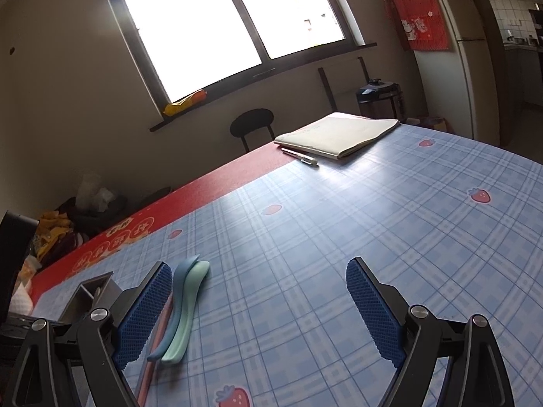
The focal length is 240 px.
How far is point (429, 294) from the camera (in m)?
0.133
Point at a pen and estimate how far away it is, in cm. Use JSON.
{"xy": [300, 157], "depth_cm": 44.7}
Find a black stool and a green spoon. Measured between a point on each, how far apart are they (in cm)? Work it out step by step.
Black stool: pixel (251, 120), depth ~ 122.3 cm
Green spoon: pixel (177, 348), depth ~ 17.6 cm
Difference in the image plane ~ 55.7 cm
Depth difference = 122.3 - 17.6 = 104.7 cm
Straight-line distance = sqrt(difference in the image plane**2 + depth difference**2) = sqrt(55.7**2 + 104.7**2) = 118.6 cm
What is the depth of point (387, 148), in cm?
34.2
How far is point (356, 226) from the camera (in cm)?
23.5
